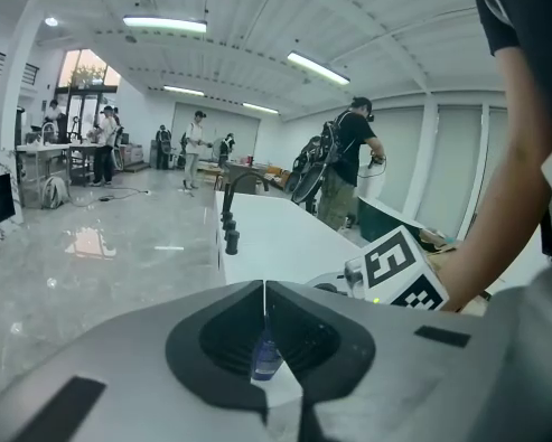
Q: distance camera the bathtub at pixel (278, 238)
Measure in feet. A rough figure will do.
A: Judging by eye, the bathtub at pixel (278, 238) is 3 ft from the camera.
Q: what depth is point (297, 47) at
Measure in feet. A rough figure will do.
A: The depth of point (297, 47) is 6 ft.
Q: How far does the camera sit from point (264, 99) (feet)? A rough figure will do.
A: The distance from the camera to point (264, 99) is 14 ft.
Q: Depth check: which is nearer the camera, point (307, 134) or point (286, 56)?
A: Looking at point (307, 134) and point (286, 56), what sits nearer the lens is point (286, 56).
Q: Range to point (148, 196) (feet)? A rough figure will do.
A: The distance between the lens and point (148, 196) is 8 ft.
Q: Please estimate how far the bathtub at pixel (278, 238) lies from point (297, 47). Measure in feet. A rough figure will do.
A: A string stretched from the bathtub at pixel (278, 238) to point (297, 47) would measure 10 ft.
